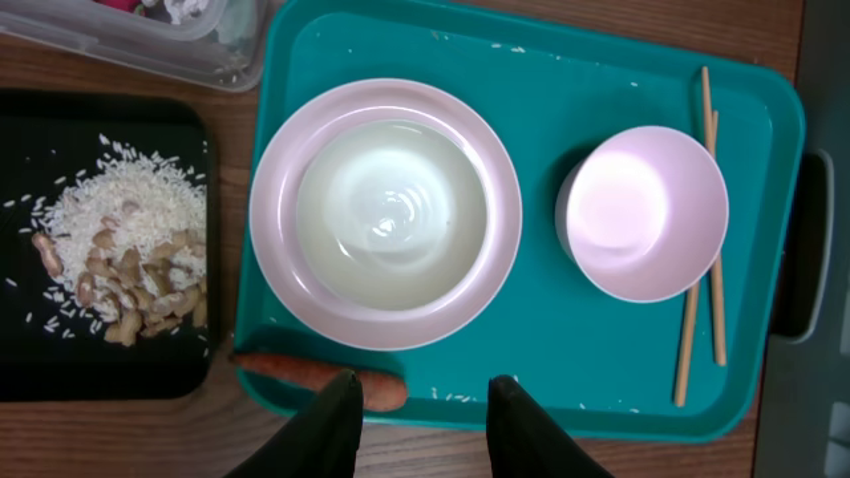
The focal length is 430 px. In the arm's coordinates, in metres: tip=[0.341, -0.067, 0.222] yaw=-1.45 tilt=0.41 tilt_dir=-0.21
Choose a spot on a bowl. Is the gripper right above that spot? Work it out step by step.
Bowl: pixel (385, 219)
Spot straight below the gripper: (382, 264)
Error right in the picture: about 0.002 m
Error up in the picture: about 0.032 m
Picture right, in the arm's axes = (cos(yaw), sin(yaw)) = (cos(-1.45), sin(-1.45)) = (0.121, -0.993)
Picture up, in the arm's axes = (-sin(yaw), cos(yaw)) = (0.993, 0.121)
Move = error right * picture right + error up * picture up = 0.002 * (0.121, -0.993) + 0.032 * (0.993, 0.121) = (0.032, 0.002) m
New position = tip + move = (0.341, -0.067) + (0.032, 0.002) = (0.373, -0.065) m
Length of the move = sqrt(0.032^2 + 0.002^2) = 0.032 m
Lined up (within 0.02 m)? 0.032 >= 0.02, so no
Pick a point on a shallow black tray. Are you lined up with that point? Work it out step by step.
Shallow black tray: pixel (55, 367)
Spot straight below the gripper: (382, 264)
Error right in the picture: about -0.225 m
Error up in the picture: about -0.071 m
Picture right, in the arm's axes = (cos(yaw), sin(yaw)) = (cos(-1.45), sin(-1.45)) = (0.121, -0.993)
Picture up, in the arm's axes = (-sin(yaw), cos(yaw)) = (0.993, 0.121)
Move = error right * picture right + error up * picture up = -0.225 * (0.121, -0.993) + (-0.071) * (0.993, 0.121) = (-0.098, 0.215) m
New position = tip + move = (0.341, -0.067) + (-0.098, 0.215) = (0.243, 0.148) m
Length of the move = sqrt((-0.098)^2 + 0.215^2) = 0.236 m
Lined up (within 0.02 m)? 0.236 >= 0.02, so no
